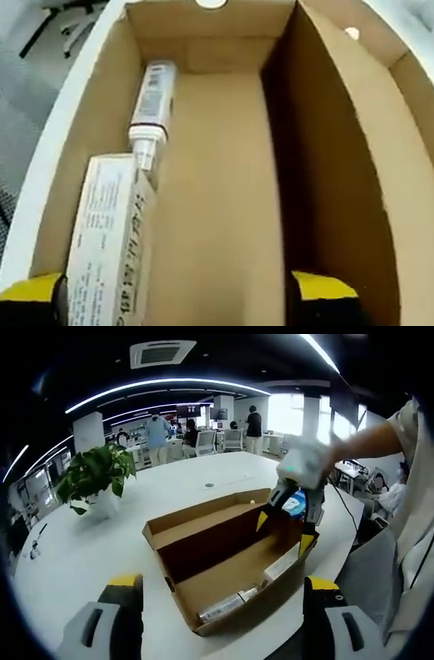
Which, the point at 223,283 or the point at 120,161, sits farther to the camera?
the point at 223,283

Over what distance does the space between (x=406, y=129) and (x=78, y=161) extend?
24.8cm

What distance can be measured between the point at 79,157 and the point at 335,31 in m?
0.221

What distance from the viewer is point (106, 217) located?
0.131 m

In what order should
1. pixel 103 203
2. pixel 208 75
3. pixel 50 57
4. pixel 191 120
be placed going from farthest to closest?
pixel 50 57
pixel 208 75
pixel 191 120
pixel 103 203

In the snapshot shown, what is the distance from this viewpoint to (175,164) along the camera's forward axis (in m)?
0.217

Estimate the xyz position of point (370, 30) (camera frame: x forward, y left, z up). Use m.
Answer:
(0.231, -0.163, 0.132)

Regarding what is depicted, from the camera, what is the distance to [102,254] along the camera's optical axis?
0.120 metres

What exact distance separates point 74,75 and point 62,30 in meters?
1.776

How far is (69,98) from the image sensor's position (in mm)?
264

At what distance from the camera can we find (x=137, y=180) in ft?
0.497

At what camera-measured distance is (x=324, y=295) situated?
0.294 feet

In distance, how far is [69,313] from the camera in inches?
4.04

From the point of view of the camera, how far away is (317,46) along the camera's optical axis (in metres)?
0.178

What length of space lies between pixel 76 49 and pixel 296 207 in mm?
1780

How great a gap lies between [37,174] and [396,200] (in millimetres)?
270

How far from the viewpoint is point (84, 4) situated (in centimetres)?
147.4

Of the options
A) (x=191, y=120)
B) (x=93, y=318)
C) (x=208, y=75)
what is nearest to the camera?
(x=93, y=318)

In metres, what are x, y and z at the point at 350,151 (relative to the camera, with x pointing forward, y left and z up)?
(0.141, -0.074, 0.006)

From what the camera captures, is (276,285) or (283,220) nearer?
(276,285)

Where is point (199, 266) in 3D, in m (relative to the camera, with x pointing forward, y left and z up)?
(0.177, 0.010, -0.069)

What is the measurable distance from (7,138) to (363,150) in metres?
0.304

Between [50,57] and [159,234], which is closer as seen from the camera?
[159,234]
